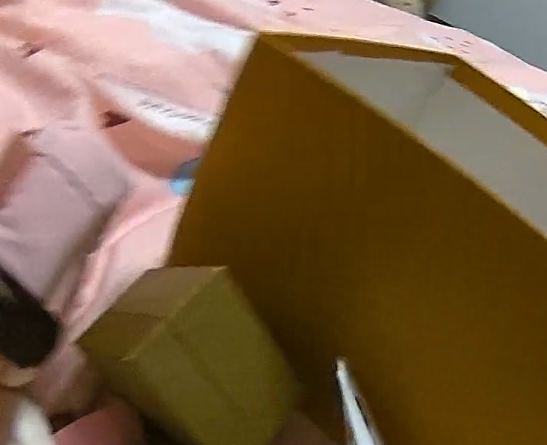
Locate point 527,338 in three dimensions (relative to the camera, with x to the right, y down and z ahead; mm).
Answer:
(77, 34, 155)

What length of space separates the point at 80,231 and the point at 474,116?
278mm

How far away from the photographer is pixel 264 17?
1.810 feet

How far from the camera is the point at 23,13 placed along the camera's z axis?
1.015ft

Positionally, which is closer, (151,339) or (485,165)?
(151,339)

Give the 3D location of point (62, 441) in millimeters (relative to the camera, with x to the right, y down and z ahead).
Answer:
(-80, 75, 184)

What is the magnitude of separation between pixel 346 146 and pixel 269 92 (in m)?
0.035

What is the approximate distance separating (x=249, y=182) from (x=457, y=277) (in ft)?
0.272

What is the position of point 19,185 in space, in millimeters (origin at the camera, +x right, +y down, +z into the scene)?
(-72, -13, 147)

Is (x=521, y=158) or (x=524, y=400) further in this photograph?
(x=521, y=158)

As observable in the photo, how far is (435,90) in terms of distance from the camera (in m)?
0.361

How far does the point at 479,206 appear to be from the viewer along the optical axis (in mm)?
157

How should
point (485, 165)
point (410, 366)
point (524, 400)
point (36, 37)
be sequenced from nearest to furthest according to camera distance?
point (524, 400) → point (410, 366) → point (36, 37) → point (485, 165)

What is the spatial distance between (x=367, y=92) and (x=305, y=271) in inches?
4.98

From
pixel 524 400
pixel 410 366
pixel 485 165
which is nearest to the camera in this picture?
pixel 524 400

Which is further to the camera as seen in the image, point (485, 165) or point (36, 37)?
point (485, 165)

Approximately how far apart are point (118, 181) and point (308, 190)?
64mm

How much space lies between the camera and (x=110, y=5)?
0.375 meters

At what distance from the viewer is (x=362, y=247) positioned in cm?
18.3

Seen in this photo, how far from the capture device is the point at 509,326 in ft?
0.517

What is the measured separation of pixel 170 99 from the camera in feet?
1.137

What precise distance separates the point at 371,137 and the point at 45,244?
0.101 metres

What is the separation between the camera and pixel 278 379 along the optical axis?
190 mm
